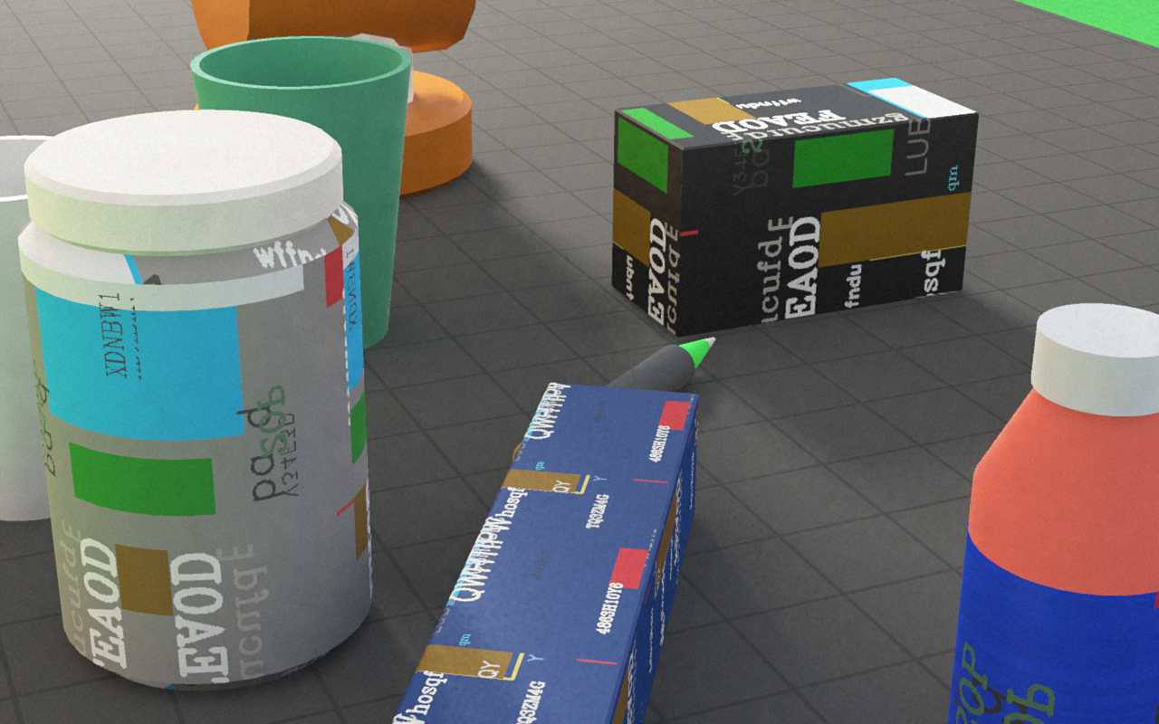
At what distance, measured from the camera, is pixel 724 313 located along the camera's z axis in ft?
2.299

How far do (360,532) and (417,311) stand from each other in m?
0.243

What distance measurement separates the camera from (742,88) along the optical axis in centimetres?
104.0

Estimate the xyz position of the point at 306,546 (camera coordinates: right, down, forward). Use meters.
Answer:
(-0.069, 0.046, 0.464)

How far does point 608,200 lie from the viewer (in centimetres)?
85.0

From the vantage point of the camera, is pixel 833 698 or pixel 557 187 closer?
pixel 833 698

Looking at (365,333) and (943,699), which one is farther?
(365,333)

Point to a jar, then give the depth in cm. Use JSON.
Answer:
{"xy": [200, 394], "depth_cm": 43.5}

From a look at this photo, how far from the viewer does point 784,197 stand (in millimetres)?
693

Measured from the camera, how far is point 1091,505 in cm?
37.6

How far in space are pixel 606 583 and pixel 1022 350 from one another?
0.297m

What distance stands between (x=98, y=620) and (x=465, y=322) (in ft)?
0.876

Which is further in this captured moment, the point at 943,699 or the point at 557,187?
the point at 557,187

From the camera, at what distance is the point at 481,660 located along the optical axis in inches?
16.23

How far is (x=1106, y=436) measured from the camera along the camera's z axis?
376 mm

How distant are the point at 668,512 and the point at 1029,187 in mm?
449

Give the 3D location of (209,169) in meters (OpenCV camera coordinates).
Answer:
(-0.088, -0.046, 0.438)

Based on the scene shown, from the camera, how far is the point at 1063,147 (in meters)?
0.936
